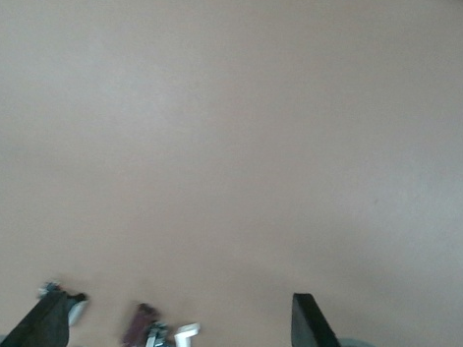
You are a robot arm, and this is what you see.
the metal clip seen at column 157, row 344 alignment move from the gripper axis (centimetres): left: 5.5 and down: 21.5
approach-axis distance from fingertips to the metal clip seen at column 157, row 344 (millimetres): 353
